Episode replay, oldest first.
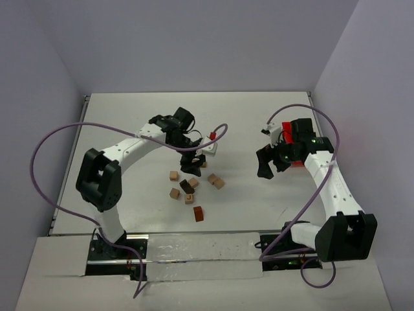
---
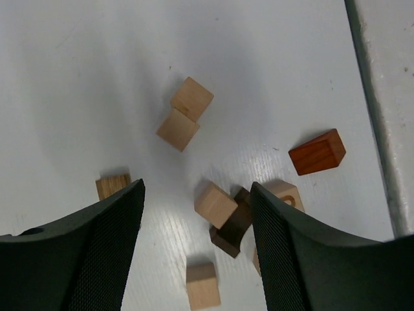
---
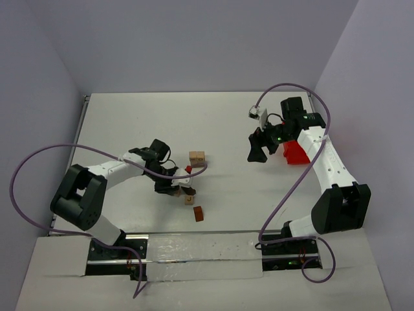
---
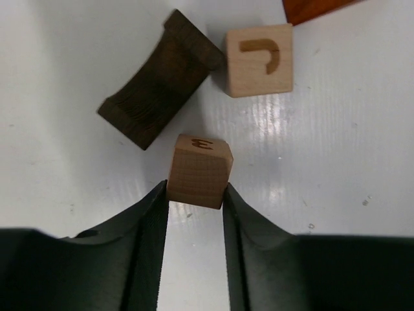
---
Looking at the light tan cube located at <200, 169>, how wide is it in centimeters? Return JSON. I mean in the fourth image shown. {"result_cm": 2.9}
